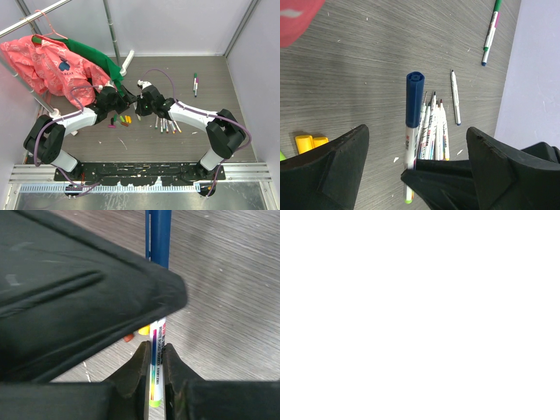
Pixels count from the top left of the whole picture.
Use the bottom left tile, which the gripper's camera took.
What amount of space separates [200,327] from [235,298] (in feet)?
0.149

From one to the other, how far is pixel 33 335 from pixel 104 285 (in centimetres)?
2.9

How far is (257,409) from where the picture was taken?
30mm

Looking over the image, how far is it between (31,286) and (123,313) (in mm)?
31

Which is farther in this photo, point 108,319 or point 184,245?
point 184,245

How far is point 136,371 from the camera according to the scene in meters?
0.090

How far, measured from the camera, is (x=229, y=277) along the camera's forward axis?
0.197 metres

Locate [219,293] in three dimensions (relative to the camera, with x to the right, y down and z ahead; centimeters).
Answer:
(7.9, -2.1, 20.2)

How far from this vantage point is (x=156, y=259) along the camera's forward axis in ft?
0.400

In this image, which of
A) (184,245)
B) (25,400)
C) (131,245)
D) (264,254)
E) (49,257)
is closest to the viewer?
(25,400)

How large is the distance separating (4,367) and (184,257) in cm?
18.4

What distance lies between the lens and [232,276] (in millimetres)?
195

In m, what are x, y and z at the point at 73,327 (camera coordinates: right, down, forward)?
(-0.023, 0.004, 0.076)

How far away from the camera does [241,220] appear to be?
0.615ft

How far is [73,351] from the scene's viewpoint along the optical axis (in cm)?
7.6

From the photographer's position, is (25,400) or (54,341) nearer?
(25,400)

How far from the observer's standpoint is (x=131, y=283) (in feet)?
0.261
